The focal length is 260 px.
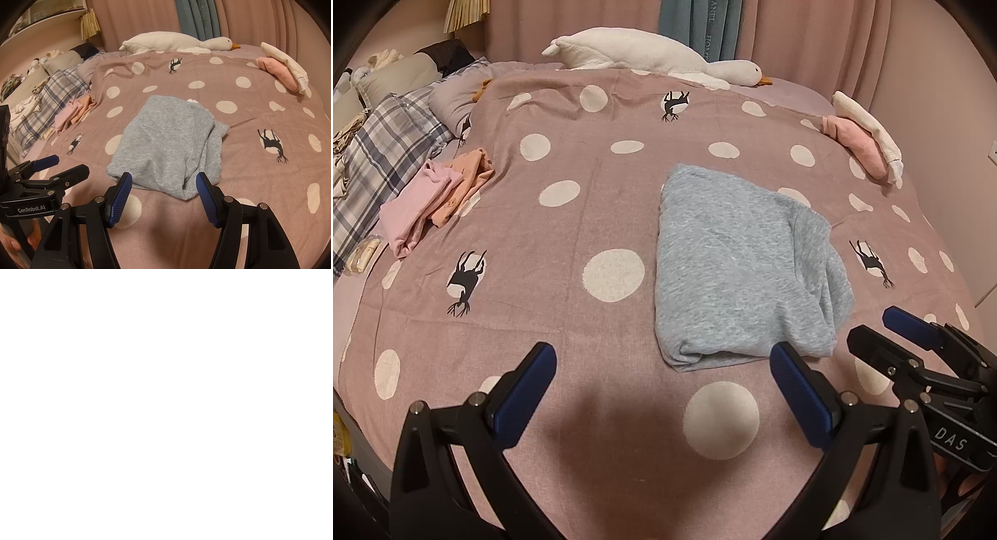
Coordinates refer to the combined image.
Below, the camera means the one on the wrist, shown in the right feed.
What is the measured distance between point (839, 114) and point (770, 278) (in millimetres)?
633

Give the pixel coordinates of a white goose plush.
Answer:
(648,56)

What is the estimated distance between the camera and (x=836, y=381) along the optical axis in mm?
201

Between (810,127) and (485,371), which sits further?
(810,127)

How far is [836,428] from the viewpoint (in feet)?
0.177

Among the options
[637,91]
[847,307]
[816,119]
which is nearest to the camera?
[847,307]

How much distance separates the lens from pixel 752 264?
0.253 meters

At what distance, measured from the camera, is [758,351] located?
19.4cm

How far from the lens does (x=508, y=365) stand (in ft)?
0.636

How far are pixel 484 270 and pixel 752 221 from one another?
32.7 centimetres

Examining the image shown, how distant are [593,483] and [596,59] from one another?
2.691 ft

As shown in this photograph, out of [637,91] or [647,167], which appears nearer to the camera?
[647,167]

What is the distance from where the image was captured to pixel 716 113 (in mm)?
503

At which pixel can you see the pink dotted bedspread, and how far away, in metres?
(582,208), 0.341 metres

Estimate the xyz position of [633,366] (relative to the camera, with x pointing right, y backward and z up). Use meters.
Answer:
(-0.027, -0.210, -0.082)

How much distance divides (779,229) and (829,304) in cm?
10.6

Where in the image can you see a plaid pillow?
(378, 154)

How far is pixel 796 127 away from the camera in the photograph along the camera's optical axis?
51.9 cm

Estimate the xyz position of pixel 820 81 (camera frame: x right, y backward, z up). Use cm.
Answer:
(83.3, -87.8, 102.5)

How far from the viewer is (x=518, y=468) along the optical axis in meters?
0.134

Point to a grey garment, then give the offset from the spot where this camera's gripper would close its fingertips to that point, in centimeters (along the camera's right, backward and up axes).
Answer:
(732, 266), offset (6.0, -9.4, 4.0)
